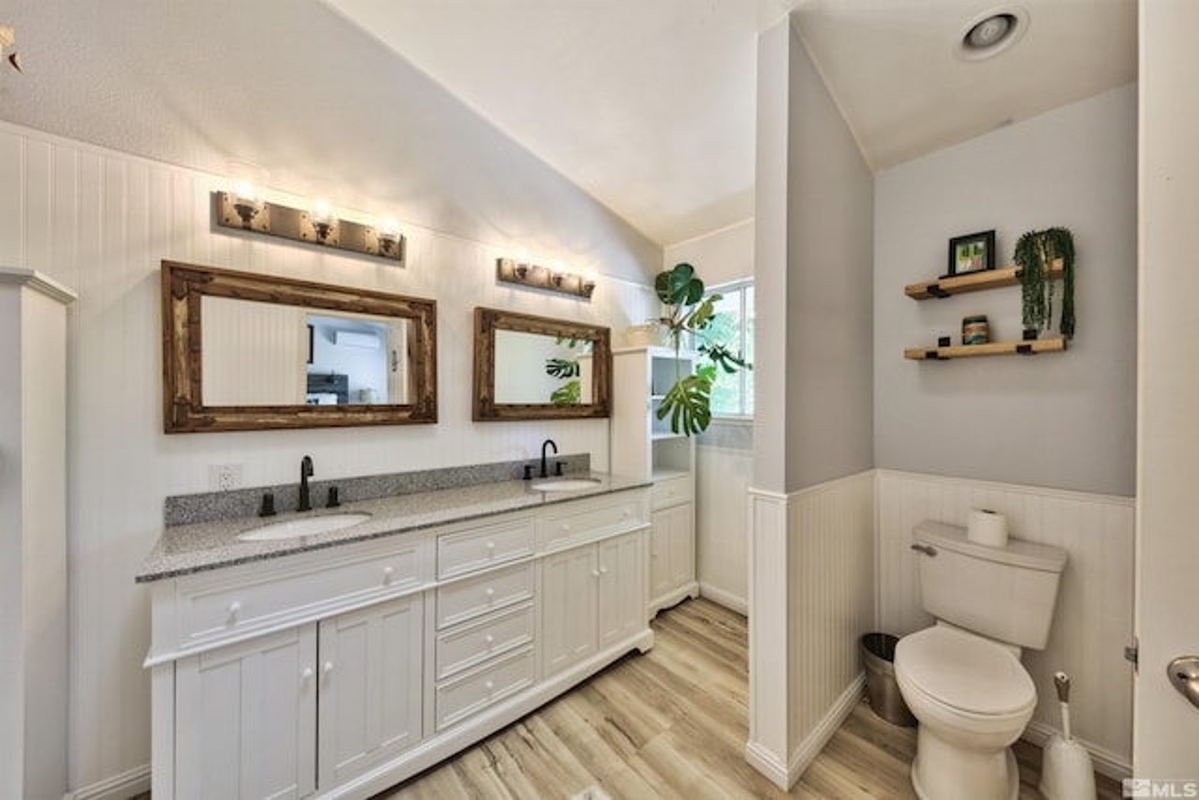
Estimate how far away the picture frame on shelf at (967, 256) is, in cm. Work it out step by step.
Edge pixels: (947, 253), (995, 253)
True span ≈ 21.3 cm
Apparent span = 995 - 947 = 48 px
Focal length ≈ 430 px
Depth = focal length · true span / apparent span = 430 · 21.3 / 48 = 190.8 cm
